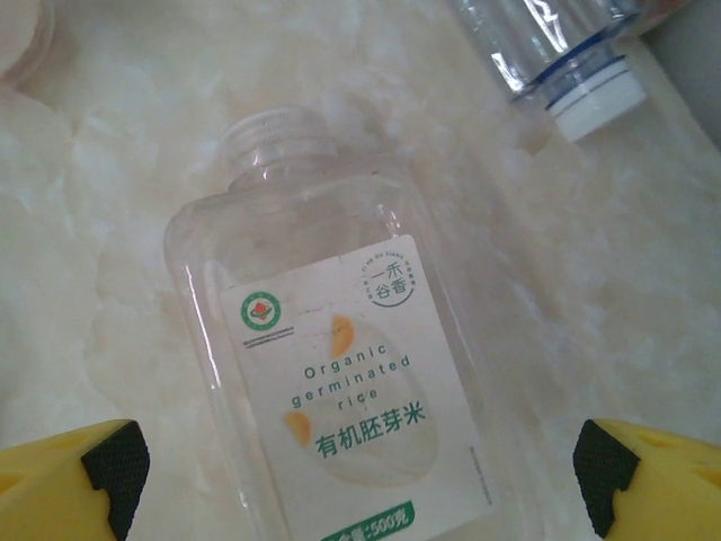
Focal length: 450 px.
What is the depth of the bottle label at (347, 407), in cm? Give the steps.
Real size ~ 6.0 cm
Edge pixels: (260, 435), (457, 374)
Apparent size = sqrt((457 - 260)**2 + (435 - 374)**2) = 206 px
Depth = focal length * real size / apparent size = 450 * 6.0 / 206 = 13.1 cm
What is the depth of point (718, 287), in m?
0.209
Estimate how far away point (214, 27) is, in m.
0.189
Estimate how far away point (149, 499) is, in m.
0.164
